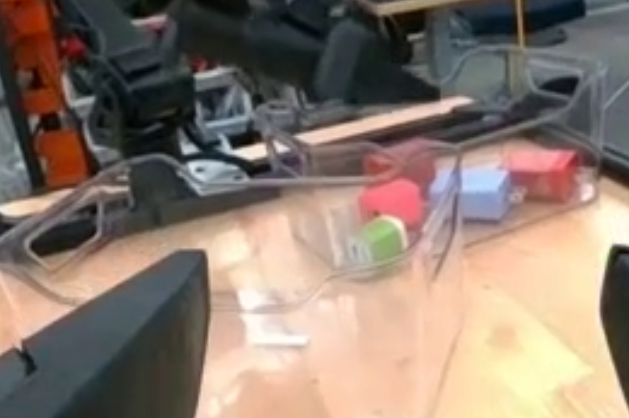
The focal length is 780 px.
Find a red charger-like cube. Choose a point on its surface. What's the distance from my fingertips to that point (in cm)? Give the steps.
Where the fingertips would meet: pixel (404, 278), depth ≈ 10.9 cm
Red charger-like cube: pixel (543, 167), depth ≈ 62.7 cm
Forward = object depth − fingertip depth = 62.7 − 10.9 = 51.8 cm
Right of the fingertips ≈ 16.2 cm
Down from the fingertips ≈ 0.0 cm
Total distance = √(forward² + right² + down²) = √(51.8² + 16.2² + 0.0²) = 54.3 cm
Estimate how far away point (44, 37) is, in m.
2.49
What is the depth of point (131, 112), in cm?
67.3
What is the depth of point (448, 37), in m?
2.78
